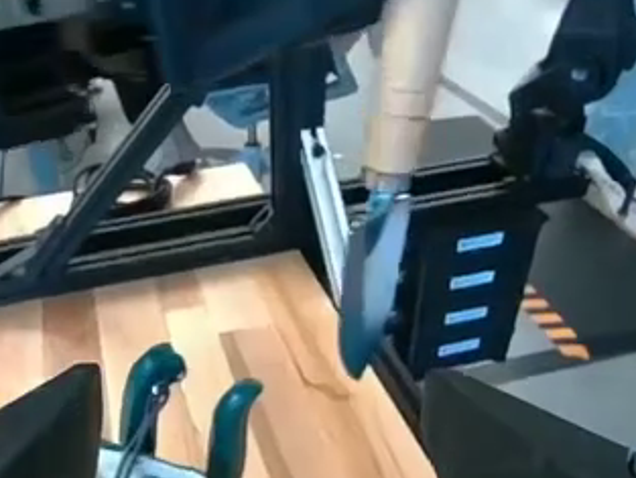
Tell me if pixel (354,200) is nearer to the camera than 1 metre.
Yes.
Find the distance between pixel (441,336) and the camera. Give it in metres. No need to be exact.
0.69 metres.
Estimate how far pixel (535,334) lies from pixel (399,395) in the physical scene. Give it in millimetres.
1413 millimetres.
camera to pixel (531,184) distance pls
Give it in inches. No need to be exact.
26 inches.
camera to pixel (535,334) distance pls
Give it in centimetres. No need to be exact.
176 centimetres.
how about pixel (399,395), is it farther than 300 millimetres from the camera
Yes.
